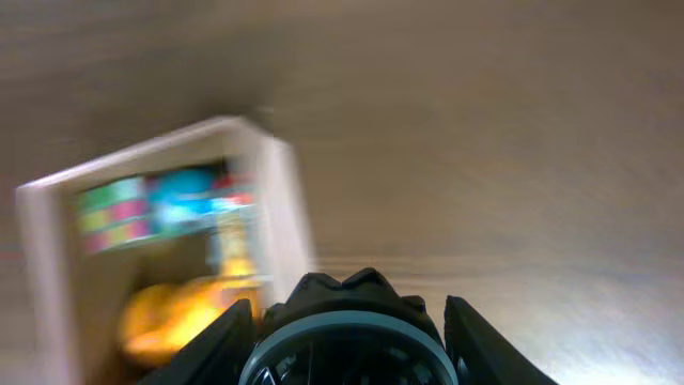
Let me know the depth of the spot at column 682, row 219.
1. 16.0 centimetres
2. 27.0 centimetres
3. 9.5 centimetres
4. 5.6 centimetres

2

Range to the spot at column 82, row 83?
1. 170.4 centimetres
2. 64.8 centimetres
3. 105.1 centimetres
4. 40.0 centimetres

4

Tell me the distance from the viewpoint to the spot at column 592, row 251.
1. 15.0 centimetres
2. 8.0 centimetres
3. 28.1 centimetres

3

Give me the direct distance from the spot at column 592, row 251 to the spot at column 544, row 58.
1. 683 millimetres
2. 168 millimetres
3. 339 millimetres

2

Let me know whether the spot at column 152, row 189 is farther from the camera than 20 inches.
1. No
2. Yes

1

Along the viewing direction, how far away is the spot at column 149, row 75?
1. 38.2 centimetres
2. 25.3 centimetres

1

